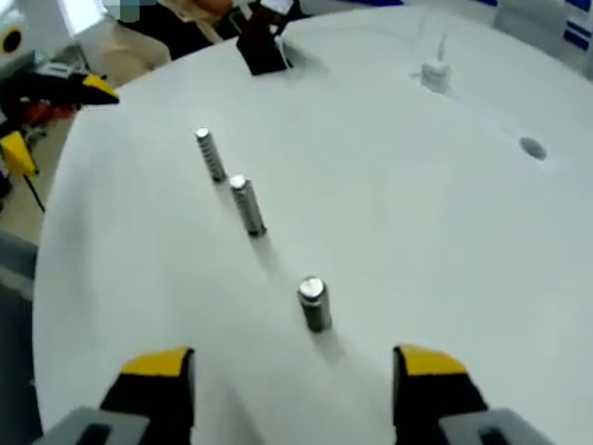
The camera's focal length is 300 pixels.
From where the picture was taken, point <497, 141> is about 27 cm away.
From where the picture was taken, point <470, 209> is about 22 cm away.
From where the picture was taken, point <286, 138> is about 32 cm away.
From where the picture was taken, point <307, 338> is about 18 cm away.
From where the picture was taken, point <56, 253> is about 26 cm away.
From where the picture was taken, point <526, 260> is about 18 cm away.
